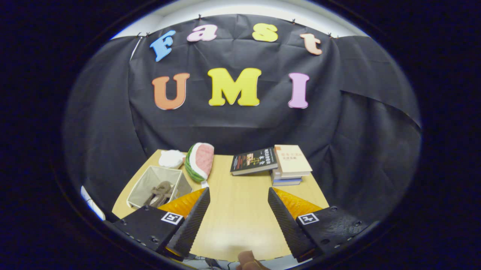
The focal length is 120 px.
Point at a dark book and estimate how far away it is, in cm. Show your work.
Location: (253, 161)
Edges: (231, 165), (276, 157)
Size in pixels = √((276 - 231)² + (165 - 157)²) = 46 px
Physical size ≈ 25.7 cm
Depth = focal length × physical size / size in pixels = 120 × 25.7 / 46 = 67.0 cm
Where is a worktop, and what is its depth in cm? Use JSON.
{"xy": [240, 210], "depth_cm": 43.2}
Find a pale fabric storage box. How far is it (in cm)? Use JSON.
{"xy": [158, 185], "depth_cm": 43.5}
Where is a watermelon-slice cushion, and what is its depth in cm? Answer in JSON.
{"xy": [199, 161], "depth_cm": 58.9}
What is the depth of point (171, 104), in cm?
77.8
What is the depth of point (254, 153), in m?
0.720
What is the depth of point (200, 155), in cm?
62.3
